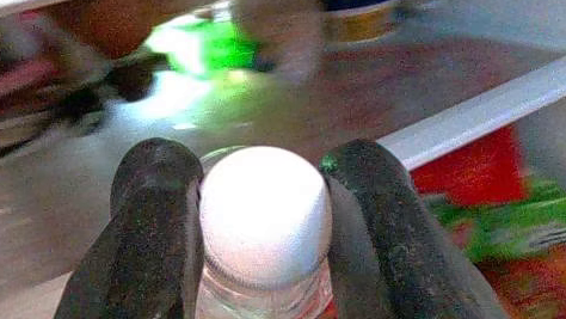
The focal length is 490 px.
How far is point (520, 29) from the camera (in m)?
0.438
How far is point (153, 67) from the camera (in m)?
0.511
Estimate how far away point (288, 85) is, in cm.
47.5
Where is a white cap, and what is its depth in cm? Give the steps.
Position in the image: (264, 206)
Endpoints: (266, 147), (266, 288)
Size in pixels = 288 − 147 = 141 px
True size ≈ 2.6 cm
Distance = focal length × true size ÷ size in pixels = 490 × 2.6 ÷ 141 = 9.0 cm
